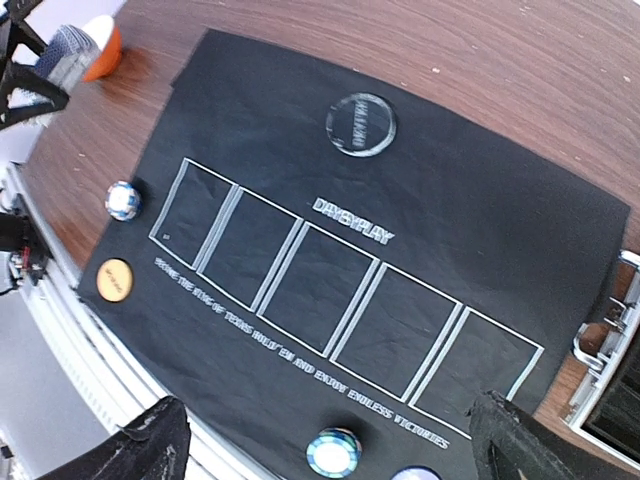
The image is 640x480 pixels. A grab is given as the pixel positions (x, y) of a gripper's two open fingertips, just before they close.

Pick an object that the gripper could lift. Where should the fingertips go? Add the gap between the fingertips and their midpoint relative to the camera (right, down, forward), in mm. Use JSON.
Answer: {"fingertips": [[122, 231], [138, 177]], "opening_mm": 65, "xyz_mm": [-226, -39, 350]}

